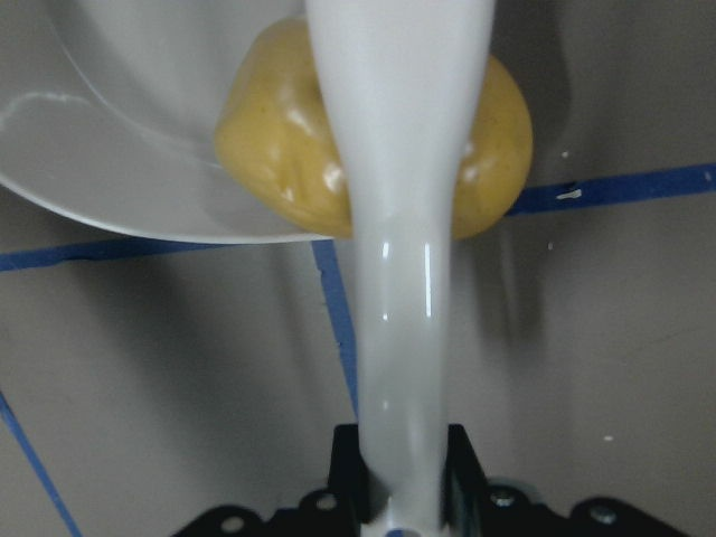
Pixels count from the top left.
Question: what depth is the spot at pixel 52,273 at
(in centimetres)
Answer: 26.5 cm.

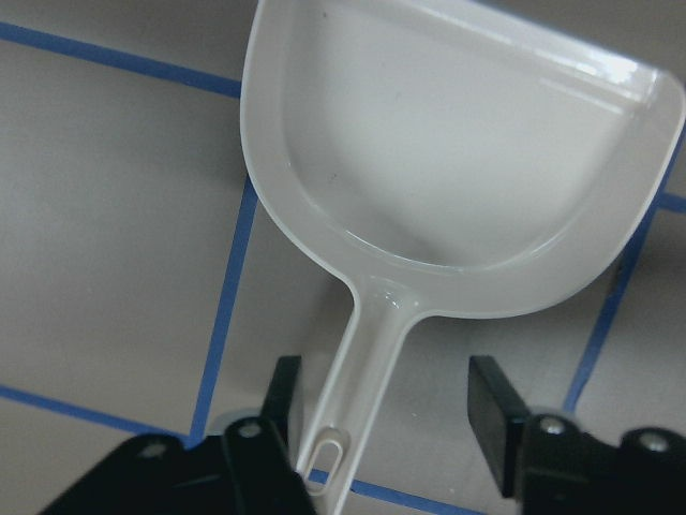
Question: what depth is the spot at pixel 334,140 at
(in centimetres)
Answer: 30.1 cm.

